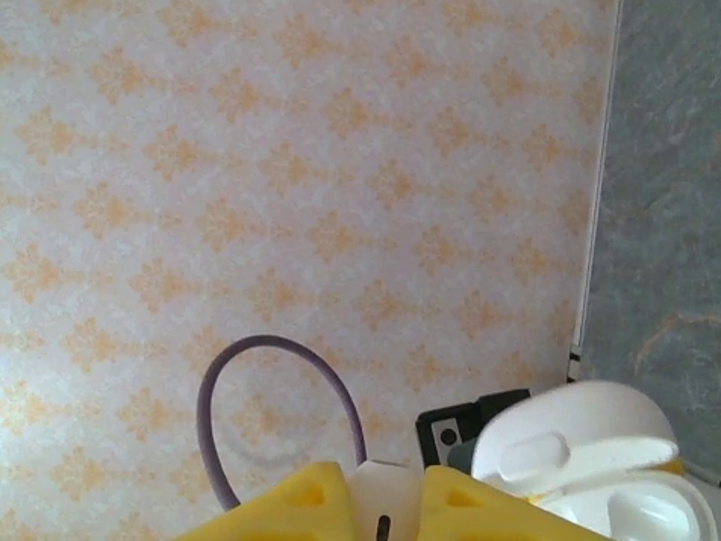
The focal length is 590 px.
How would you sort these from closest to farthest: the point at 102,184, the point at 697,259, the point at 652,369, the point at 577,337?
1. the point at 697,259
2. the point at 652,369
3. the point at 102,184
4. the point at 577,337

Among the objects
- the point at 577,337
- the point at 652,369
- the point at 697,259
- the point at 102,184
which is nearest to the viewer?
the point at 697,259

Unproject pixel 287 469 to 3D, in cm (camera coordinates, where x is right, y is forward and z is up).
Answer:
(-8.4, 68.7, -22.9)

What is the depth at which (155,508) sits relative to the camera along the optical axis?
0.66 m

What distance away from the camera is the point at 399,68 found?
2.251 feet

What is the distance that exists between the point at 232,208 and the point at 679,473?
1.955 feet

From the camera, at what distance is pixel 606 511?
0.11 meters

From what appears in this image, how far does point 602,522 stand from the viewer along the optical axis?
109mm

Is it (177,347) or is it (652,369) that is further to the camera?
(177,347)

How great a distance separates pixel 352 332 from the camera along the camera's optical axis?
693 millimetres

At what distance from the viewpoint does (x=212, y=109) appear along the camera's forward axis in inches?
25.64

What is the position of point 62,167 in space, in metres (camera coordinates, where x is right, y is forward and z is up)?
(-0.307, 0.627, 0.106)

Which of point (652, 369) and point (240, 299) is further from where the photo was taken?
point (240, 299)

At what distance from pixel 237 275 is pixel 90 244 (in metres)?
0.15

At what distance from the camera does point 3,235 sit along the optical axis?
62.0cm

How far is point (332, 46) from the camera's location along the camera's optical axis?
67.1 centimetres

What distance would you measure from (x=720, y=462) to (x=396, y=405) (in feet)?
1.17

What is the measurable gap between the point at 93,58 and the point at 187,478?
46.1cm

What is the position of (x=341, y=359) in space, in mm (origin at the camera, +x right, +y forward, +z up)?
(-21, 692, -104)

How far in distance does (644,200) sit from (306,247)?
36.0 cm

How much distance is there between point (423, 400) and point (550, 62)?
444mm

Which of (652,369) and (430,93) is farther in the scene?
(430,93)

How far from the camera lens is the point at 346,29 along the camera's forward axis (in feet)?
2.21
